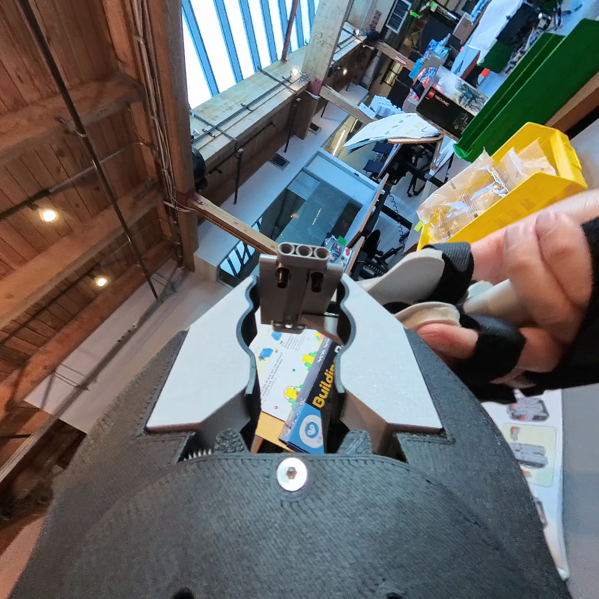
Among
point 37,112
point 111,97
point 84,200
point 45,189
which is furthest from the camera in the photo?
point 84,200

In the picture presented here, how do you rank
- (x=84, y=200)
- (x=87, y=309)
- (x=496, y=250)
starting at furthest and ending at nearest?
(x=87, y=309)
(x=84, y=200)
(x=496, y=250)

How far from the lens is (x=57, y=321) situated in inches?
130.35

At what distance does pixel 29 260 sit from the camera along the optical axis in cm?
254.2

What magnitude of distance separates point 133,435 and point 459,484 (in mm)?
74

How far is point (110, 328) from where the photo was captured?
4.180 meters

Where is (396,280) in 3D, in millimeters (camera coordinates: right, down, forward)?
(57, -12, 149)

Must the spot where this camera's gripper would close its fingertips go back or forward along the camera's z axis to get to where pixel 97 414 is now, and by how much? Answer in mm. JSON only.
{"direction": "forward", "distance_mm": 3550}

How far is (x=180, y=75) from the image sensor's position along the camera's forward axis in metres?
2.281

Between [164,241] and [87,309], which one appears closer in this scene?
[87,309]

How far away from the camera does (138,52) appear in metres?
2.145

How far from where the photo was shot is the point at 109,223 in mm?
2972

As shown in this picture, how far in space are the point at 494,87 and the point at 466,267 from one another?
5.052ft

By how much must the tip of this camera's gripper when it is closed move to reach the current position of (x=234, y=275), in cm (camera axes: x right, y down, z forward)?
(-125.9, -45.6, 473.9)

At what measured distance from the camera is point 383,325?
0.095m

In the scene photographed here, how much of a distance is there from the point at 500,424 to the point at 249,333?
401 millimetres

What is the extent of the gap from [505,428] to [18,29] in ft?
10.409

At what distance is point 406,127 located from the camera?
48.13 inches

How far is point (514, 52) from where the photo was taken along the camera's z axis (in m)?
0.971

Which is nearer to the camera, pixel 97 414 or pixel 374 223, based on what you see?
pixel 374 223

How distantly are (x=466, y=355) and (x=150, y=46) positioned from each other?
312.9cm

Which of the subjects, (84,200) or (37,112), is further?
(84,200)

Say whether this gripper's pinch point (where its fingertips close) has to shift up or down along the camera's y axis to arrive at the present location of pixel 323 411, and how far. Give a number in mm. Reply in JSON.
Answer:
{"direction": "down", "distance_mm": 192}

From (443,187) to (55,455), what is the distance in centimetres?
701.0

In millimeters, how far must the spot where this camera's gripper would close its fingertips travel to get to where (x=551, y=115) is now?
841

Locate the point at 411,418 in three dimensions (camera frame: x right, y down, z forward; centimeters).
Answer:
(2.8, 3.0, 6.4)

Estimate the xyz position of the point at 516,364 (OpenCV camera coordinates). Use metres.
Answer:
(0.104, 0.031, 0.121)
